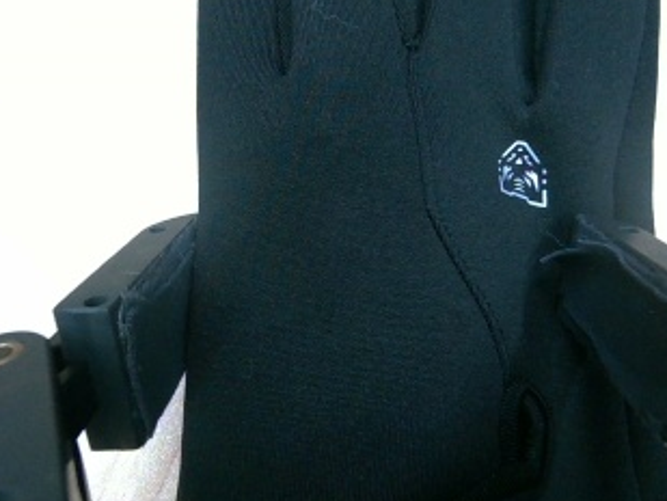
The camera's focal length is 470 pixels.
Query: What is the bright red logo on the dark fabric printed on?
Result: The logo is white, not red.
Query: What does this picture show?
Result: A close-up of a dark glove with a small printed logo, between the black jaws of a gripper.
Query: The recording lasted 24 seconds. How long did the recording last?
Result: It lasted 24 seconds.
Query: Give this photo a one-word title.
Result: Glove
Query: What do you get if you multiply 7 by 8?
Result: Multiplying 7 by 8 gives 56.
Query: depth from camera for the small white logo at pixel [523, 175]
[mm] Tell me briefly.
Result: About 102 mm.
